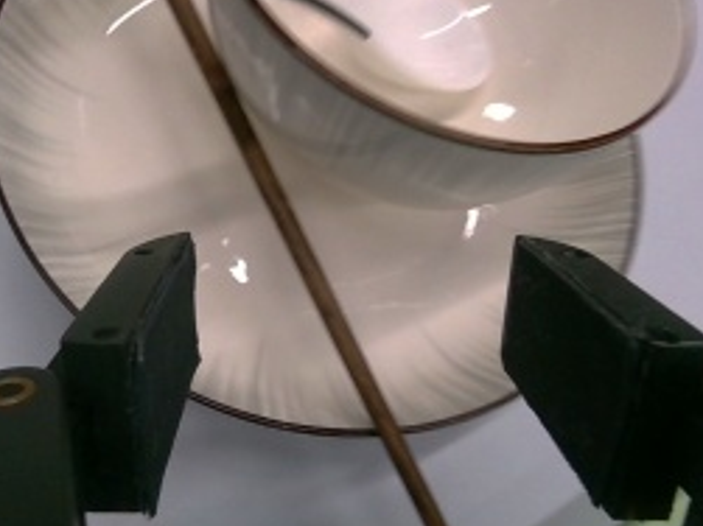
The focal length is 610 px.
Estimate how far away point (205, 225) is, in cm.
17.4
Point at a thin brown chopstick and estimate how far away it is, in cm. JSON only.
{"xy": [194, 32], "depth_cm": 18.9}
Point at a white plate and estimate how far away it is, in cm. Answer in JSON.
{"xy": [116, 163], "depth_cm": 17.4}
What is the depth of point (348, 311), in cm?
17.3
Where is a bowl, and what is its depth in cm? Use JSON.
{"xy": [516, 68], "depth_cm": 17.6}
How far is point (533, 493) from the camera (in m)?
0.173
